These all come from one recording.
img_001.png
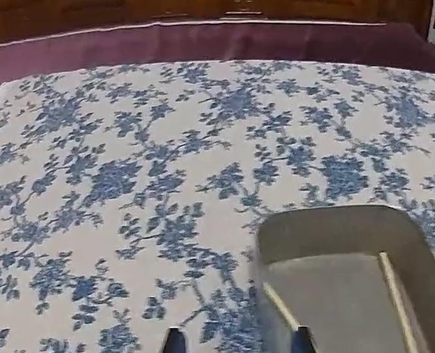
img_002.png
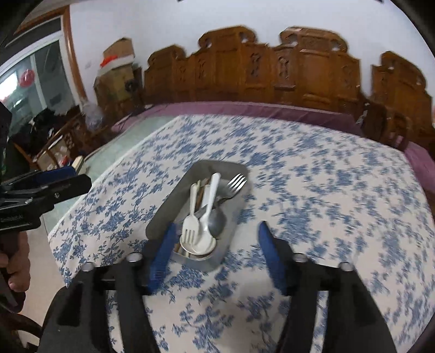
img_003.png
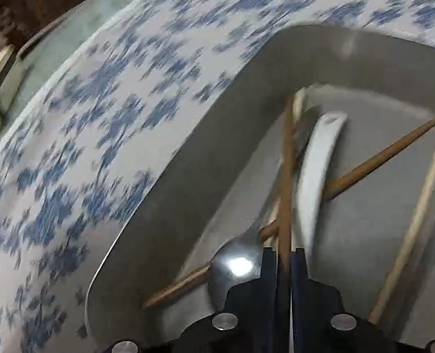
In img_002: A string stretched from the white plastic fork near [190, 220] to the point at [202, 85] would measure 140.0 cm.
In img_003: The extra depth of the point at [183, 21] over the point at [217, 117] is 18.8 cm.
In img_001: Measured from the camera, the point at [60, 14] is 115.0 cm away.
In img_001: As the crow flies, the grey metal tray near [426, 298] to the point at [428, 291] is 0.6 cm.
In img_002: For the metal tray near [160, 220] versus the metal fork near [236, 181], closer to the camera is the metal tray.
